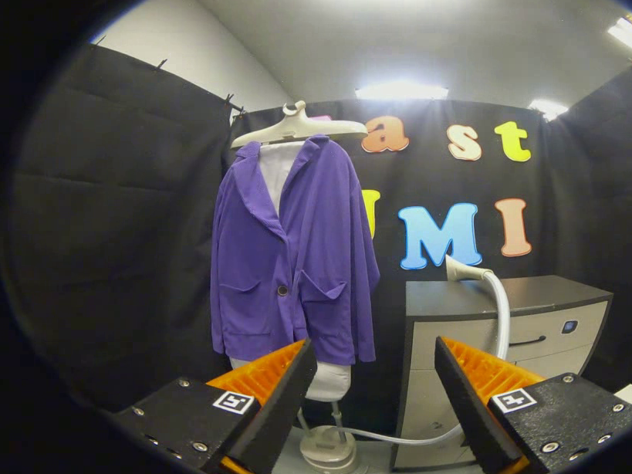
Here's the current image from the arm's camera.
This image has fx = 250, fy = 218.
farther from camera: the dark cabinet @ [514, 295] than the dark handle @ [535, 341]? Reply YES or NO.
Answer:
YES.
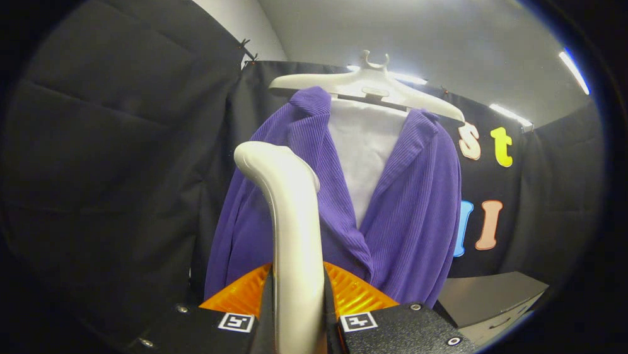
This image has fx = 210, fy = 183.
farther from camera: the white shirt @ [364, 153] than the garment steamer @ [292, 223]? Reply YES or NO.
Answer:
YES.
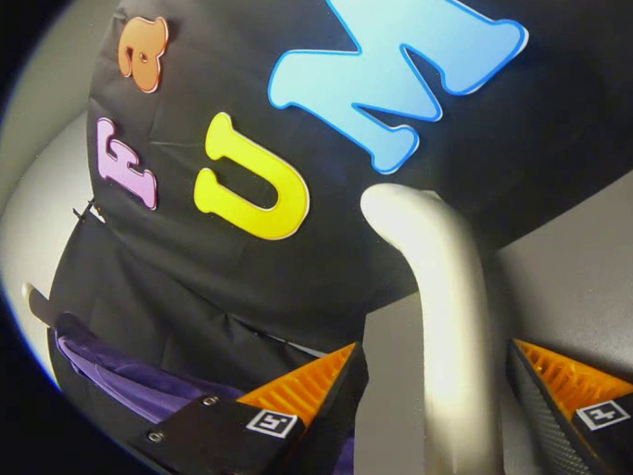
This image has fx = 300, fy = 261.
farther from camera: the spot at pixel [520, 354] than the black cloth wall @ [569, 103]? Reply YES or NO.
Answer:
NO.
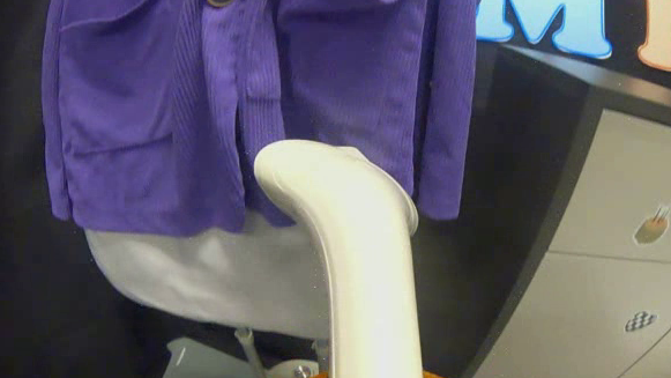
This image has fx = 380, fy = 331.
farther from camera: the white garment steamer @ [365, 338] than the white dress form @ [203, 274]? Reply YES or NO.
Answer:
NO.
